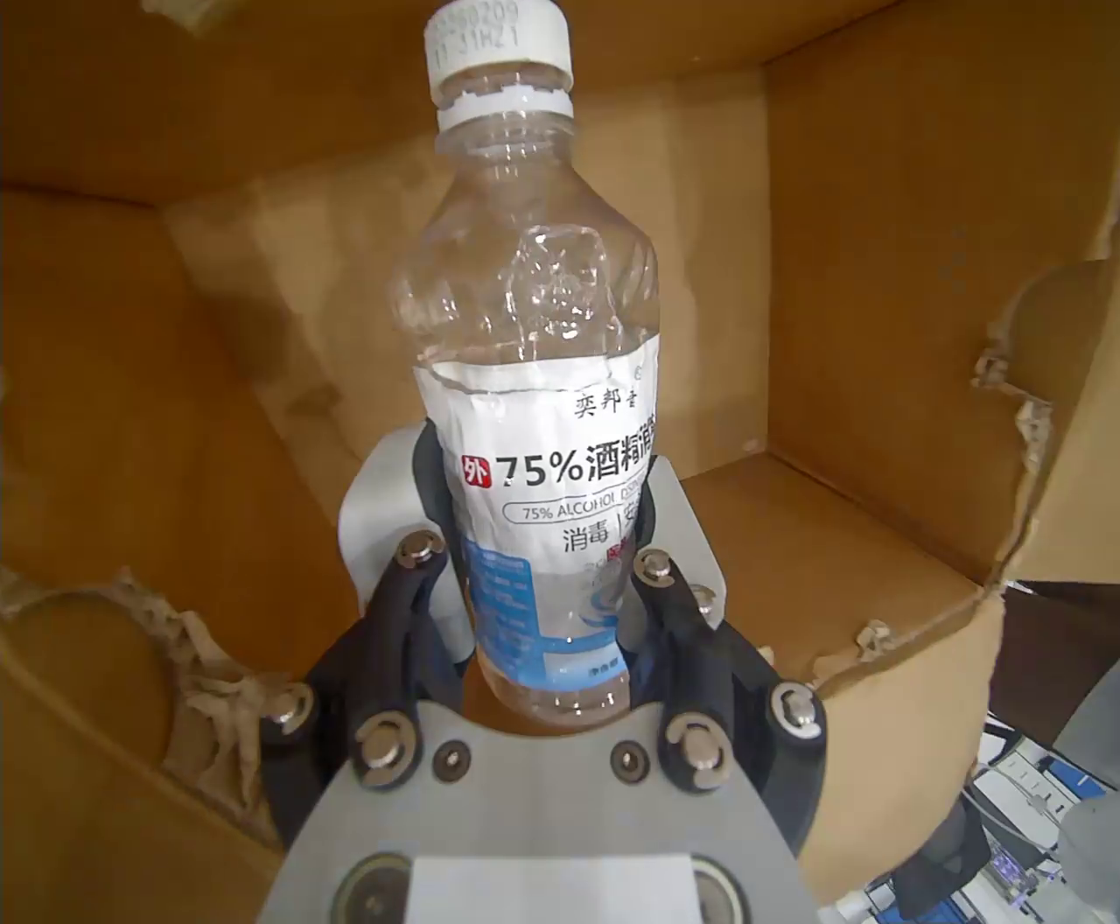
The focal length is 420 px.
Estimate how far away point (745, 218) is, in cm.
23.1
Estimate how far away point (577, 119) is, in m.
0.193
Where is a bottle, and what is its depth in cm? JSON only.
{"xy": [525, 307], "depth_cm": 8.1}
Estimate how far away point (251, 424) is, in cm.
19.6
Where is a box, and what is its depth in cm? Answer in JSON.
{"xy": [919, 262], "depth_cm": 16.2}
